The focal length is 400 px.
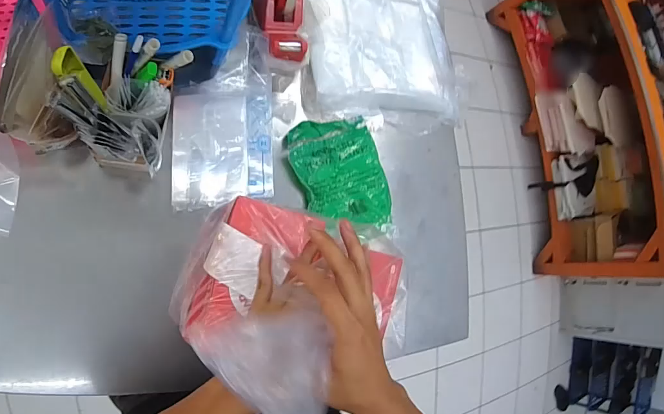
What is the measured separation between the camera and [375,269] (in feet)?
1.57

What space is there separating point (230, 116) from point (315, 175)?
14.9 centimetres

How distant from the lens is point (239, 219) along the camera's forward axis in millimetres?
412

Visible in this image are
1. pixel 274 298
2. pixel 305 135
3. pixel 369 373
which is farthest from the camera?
pixel 305 135

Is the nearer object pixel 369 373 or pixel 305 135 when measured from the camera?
pixel 369 373

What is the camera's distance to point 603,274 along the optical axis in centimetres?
169.5

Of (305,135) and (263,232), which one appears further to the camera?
(305,135)

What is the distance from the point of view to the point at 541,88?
5.914ft

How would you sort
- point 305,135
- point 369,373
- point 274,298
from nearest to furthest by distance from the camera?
point 369,373
point 274,298
point 305,135

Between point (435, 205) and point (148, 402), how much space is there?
0.57 m

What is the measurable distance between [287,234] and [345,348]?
0.489 ft

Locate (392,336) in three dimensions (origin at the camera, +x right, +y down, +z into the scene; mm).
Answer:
(107, 214, 635)

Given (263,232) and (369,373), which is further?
(263,232)

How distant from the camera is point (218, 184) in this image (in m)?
0.51

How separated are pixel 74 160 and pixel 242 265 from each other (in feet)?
0.94

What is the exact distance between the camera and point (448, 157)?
695 mm

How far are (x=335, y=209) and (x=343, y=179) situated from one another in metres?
0.05

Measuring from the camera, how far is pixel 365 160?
23.89 inches

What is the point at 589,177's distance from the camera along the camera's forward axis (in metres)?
1.79

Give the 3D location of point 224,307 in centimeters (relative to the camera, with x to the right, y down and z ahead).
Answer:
(-11.1, 10.6, 39.7)

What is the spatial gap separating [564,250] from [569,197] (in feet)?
0.89

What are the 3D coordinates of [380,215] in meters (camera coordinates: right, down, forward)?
(0.074, 0.013, 0.606)

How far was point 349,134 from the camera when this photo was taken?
60.6 cm
